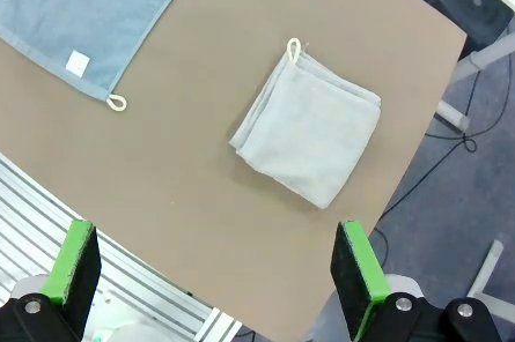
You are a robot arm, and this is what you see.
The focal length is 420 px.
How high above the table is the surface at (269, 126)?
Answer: roughly 1.2 in
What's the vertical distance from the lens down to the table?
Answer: roughly 23.9 in
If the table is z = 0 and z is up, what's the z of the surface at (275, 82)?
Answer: roughly 0.6 in
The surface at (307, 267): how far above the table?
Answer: roughly 0.0 in
